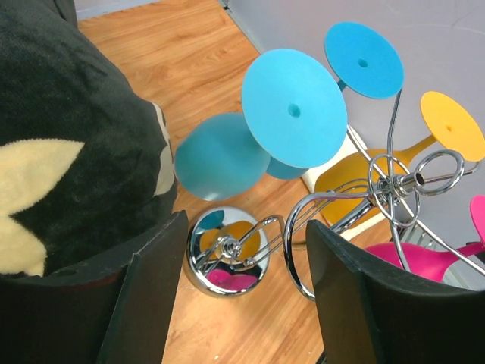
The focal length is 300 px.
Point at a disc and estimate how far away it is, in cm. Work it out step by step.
Position in the image: (292, 98)
Opposite edges: (259, 56), (328, 160)
Size in the image = √((328 − 259)² + (160 − 56)²) = 125 px
True size ≈ 7.4 cm
Distance = focal length × true size ÷ size in the image = 300 × 7.4 ÷ 125 = 17.8 cm
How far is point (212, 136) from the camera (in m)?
0.246
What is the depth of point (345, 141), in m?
0.659
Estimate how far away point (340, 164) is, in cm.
40.0
